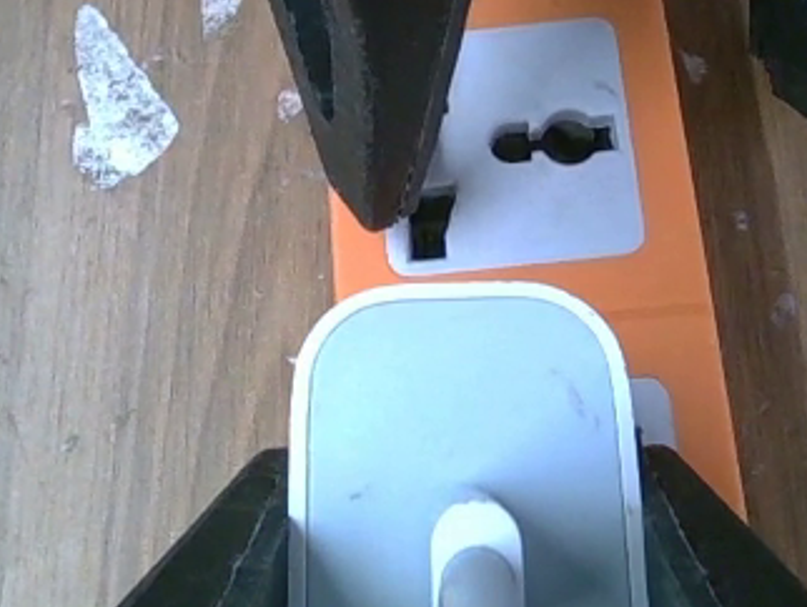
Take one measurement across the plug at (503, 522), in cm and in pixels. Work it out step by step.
Real span ≈ 2.7 cm
Endpoints: (289, 522), (642, 522)
Span in the image = 642 − 289 = 353 px
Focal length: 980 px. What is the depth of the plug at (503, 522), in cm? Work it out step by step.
Depth = focal length × real span / span in the image = 980 × 2.7 / 353 = 7.5 cm
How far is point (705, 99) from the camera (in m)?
0.166
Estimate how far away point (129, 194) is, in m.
0.164
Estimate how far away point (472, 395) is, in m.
0.078
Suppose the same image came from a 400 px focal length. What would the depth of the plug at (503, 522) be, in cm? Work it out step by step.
Depth = focal length × real span / span in the image = 400 × 2.7 / 353 = 3.1 cm
